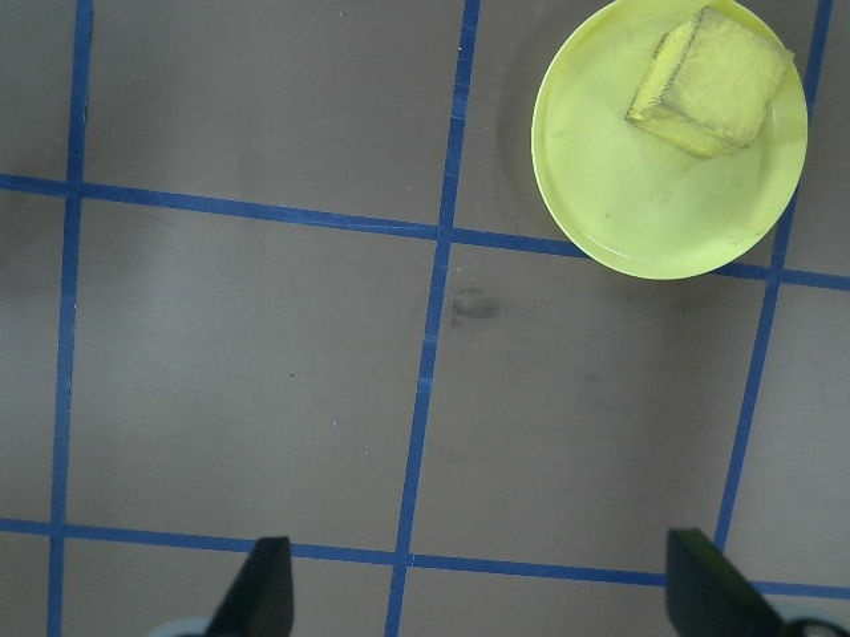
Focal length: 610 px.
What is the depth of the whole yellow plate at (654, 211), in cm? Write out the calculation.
Actual span: about 18.2 cm
Edge pixels: (556, 55), (771, 224)
Apparent span = sqrt((771 - 556)^2 + (224 - 55)^2) = 273 px
Distance from the camera = focal length * actual span / apparent span = 610 * 18.2 / 273 = 40.7 cm
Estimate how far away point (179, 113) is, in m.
0.392
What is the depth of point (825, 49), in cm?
41.1
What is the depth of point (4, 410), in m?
0.414
